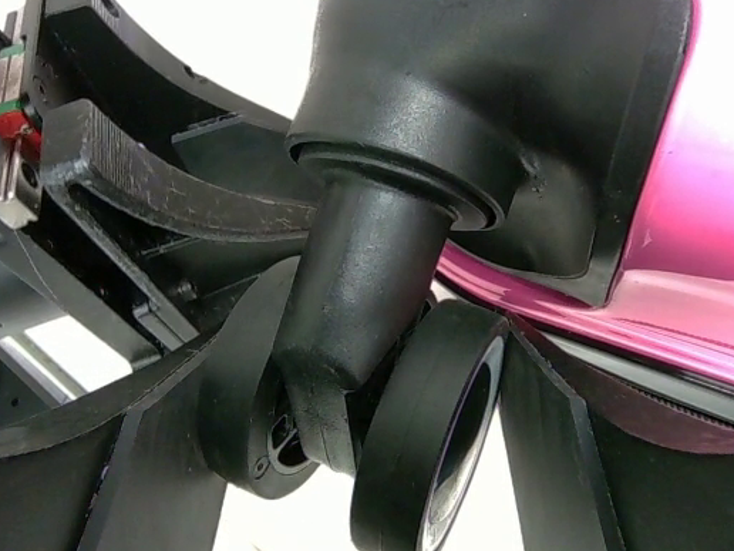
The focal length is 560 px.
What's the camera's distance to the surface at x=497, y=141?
Roughly 0.097m.
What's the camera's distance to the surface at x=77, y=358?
Roughly 0.393m.
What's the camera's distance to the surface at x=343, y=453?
Roughly 0.115m.
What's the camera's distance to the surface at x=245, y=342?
Roughly 0.110m.
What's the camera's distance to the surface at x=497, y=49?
Roughly 0.089m.
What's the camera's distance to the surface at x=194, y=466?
Roughly 0.109m.
